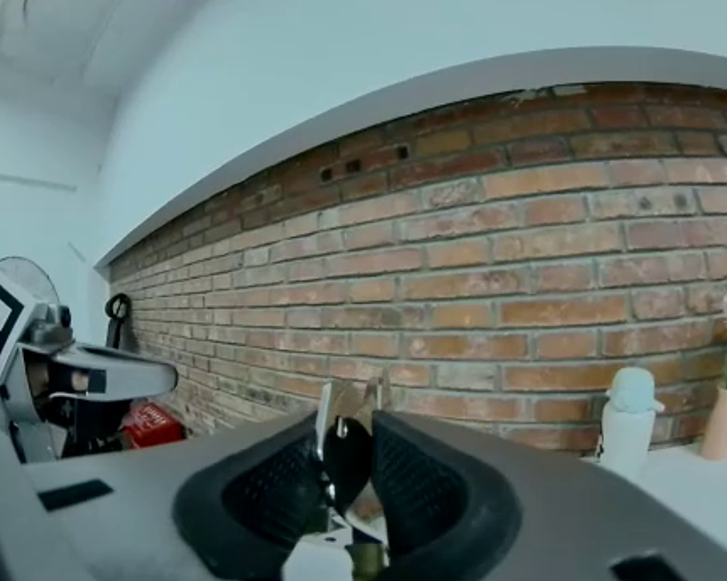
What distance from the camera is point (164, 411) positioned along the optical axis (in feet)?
3.274

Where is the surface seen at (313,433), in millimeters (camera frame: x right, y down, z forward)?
(-19, 55, 90)

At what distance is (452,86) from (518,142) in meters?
0.158

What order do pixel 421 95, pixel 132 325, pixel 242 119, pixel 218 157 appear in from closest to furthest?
pixel 421 95 < pixel 242 119 < pixel 218 157 < pixel 132 325

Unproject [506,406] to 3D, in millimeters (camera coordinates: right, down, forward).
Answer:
(259, 210, 410)

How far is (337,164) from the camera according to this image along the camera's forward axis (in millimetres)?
568

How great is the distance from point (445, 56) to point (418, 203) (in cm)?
26.6

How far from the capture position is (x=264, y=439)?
0.250 feet

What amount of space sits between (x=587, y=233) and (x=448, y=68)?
355mm

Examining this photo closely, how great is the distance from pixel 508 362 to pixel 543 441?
0.171 m

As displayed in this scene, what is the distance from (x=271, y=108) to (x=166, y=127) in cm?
71.1

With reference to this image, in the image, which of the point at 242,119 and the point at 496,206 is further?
the point at 242,119

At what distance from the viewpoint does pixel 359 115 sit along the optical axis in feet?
1.441

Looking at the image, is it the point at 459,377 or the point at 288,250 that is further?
the point at 288,250

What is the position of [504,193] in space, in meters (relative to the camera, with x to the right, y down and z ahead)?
(0.255, -0.174, 0.411)

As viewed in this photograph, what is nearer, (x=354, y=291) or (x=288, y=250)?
(x=354, y=291)

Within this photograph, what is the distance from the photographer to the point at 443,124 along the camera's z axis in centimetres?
45.4

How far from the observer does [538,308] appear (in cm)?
38.9

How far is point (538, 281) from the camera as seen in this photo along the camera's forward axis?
390 millimetres

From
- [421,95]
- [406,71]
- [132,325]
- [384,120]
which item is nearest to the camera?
[406,71]

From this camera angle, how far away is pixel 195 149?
63.3 cm

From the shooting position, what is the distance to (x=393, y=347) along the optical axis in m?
0.509

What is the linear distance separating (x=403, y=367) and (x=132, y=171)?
5.123 ft
